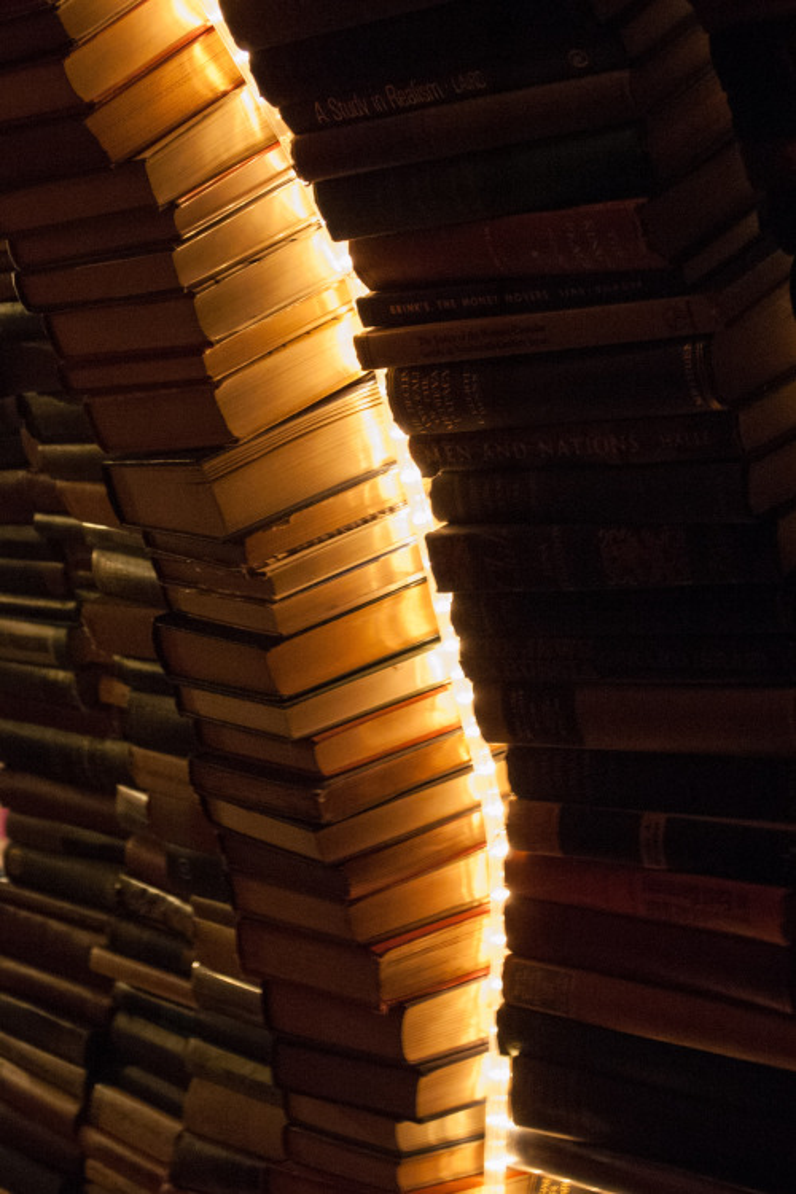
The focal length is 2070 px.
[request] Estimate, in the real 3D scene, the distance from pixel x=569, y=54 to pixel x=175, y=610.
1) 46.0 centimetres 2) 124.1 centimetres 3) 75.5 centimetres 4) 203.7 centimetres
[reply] 1
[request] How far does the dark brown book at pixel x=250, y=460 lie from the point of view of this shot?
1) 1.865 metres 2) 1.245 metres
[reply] 2
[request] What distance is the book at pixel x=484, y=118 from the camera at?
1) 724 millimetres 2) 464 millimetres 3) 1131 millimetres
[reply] 3
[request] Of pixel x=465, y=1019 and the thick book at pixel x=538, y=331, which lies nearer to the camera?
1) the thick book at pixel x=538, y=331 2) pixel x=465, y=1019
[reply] 1
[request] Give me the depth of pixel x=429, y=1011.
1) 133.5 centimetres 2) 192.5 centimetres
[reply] 1
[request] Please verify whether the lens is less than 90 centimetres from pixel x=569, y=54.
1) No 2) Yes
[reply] 1
